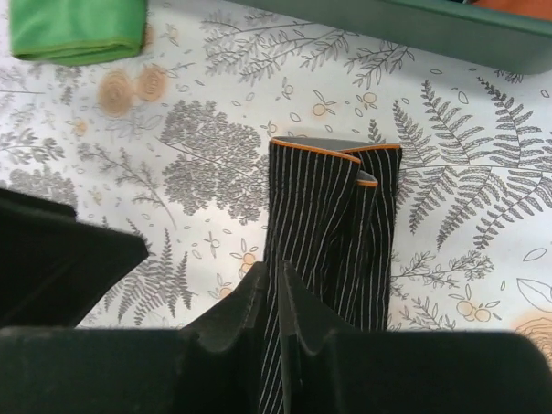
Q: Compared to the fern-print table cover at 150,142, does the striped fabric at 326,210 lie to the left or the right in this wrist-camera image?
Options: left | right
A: right
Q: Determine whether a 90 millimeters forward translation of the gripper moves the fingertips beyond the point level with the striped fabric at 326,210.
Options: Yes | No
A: Yes
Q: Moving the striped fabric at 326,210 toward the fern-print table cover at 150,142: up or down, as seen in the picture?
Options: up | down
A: up
